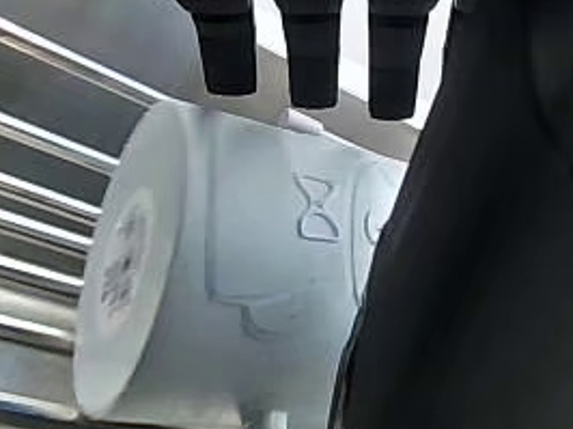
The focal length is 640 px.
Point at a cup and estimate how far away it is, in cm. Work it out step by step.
Pixel: (212, 296)
Edge pixels: (179, 426), (271, 125)
Size in the image = sqrt((271 - 179)**2 + (426 - 125)**2) = 315 px
True size ~ 5.2 cm
Depth = focal length * true size / size in the image = 640 * 5.2 / 315 = 10.6 cm
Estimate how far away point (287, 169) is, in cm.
10.9
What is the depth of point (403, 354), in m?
0.066
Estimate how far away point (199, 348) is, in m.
0.098
